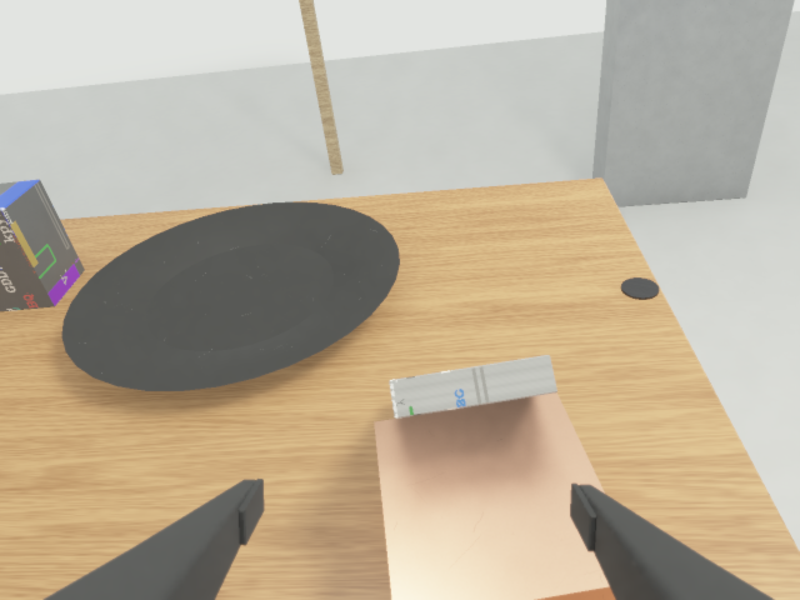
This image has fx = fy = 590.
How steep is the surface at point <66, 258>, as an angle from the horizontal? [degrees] 90
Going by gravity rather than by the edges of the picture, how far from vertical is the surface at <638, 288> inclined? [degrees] 90
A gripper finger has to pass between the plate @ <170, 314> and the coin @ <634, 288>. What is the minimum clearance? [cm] 15.4
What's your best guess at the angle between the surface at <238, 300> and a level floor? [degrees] 0
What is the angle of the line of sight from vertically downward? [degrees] 55
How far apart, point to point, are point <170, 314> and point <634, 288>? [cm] 33.0
